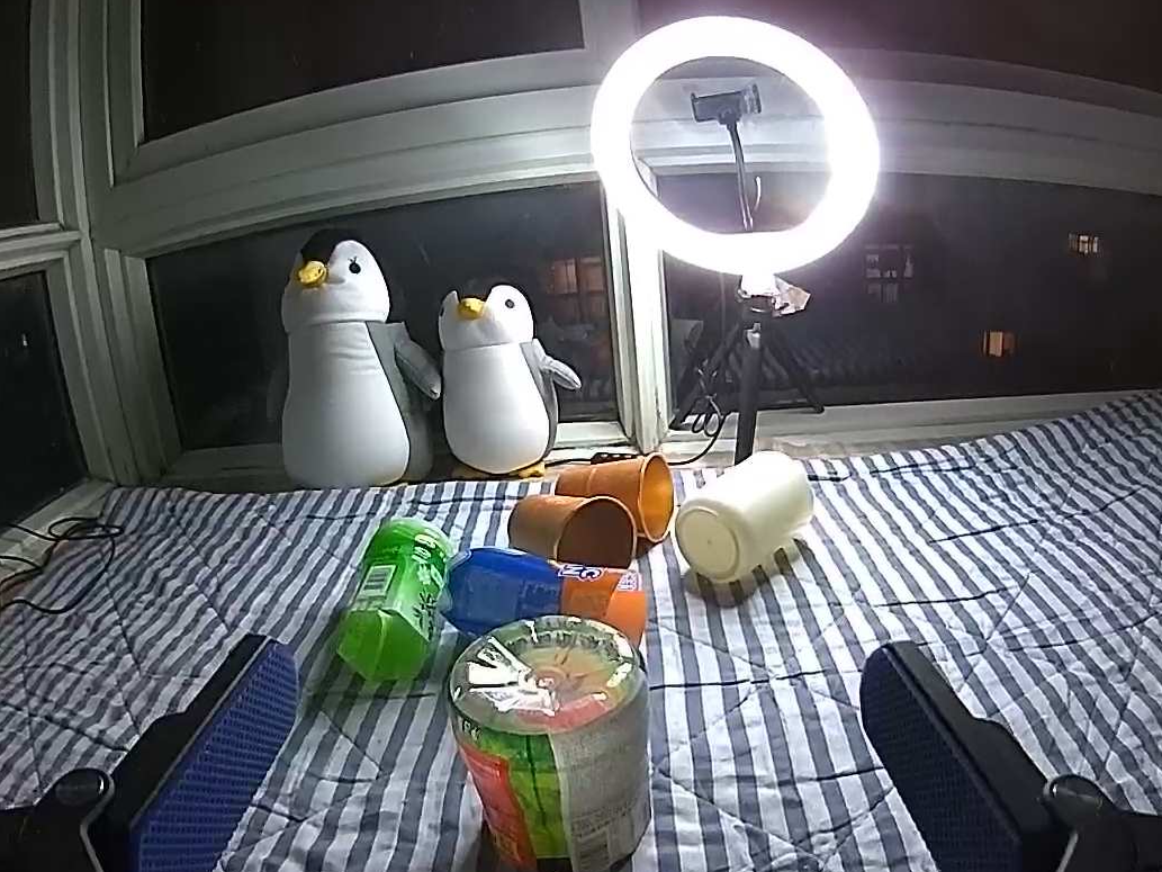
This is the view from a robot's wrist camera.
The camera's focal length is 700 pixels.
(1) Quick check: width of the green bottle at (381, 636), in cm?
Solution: Approximately 5.7 cm.
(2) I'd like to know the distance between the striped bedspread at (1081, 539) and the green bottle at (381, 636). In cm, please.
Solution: Approximately 56.5 cm.
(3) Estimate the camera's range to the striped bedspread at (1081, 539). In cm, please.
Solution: Approximately 47.9 cm.
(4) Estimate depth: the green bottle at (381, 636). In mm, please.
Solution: Approximately 423 mm.
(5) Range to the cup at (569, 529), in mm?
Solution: Approximately 516 mm.
